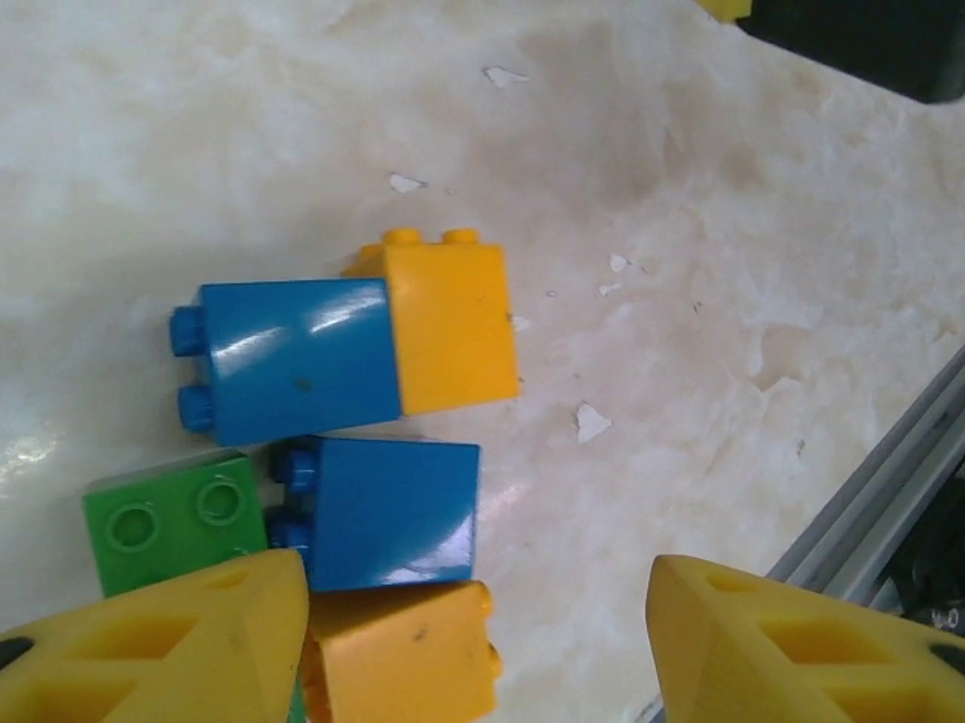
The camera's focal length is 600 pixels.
In a coordinate system for this image where y increases upward, would the blue brick near x=294, y=362 get a higher y value than the green brick near x=159, y=527?
A: no B: yes
B: yes
Rotating the picture 90 degrees counterclockwise, which would sit farther right, the blue brick near x=294, y=362 or the green brick near x=159, y=527?
A: the blue brick B: the green brick
B: the green brick
